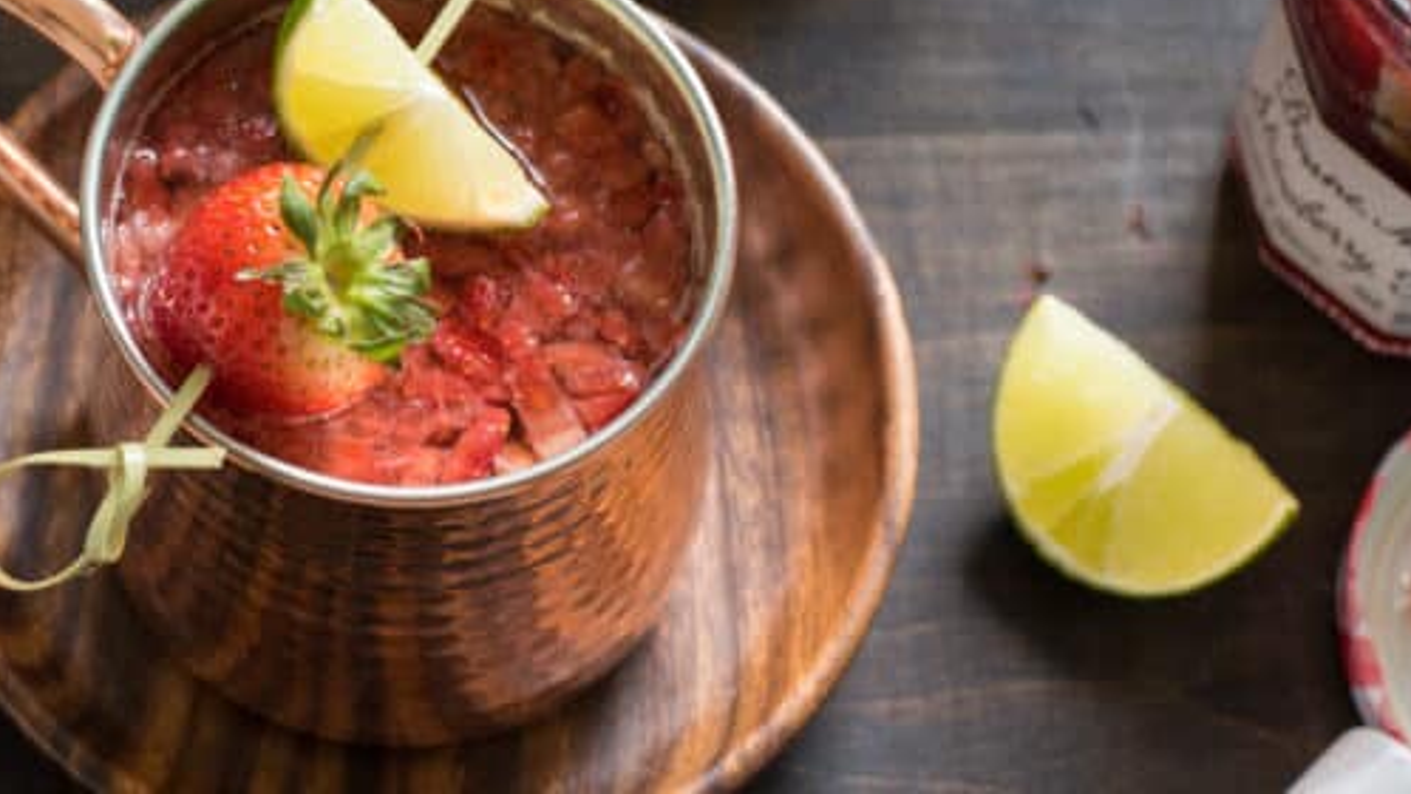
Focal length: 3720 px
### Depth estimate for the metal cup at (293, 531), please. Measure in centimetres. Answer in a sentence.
The metal cup at (293, 531) appears at a camera distance of 48.7 centimetres.

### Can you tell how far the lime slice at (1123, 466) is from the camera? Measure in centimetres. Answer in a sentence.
The range from the camera to the lime slice at (1123, 466) is 58.6 centimetres.

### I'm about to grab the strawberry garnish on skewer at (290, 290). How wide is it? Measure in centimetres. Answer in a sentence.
The strawberry garnish on skewer at (290, 290) is approximately 3.2 centimetres in width.

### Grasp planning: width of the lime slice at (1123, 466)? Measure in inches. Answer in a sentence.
From the image, the width of the lime slice at (1123, 466) is estimated at 1.3 inches.

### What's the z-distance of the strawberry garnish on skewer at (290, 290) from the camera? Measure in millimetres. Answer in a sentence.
The strawberry garnish on skewer at (290, 290) has a depth from the camera of 459 millimetres.

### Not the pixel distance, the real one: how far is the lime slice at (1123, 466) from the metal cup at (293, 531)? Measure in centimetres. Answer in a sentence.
The metal cup at (293, 531) lies at a distance from the lime slice at (1123, 466) of about 15.5 centimetres.

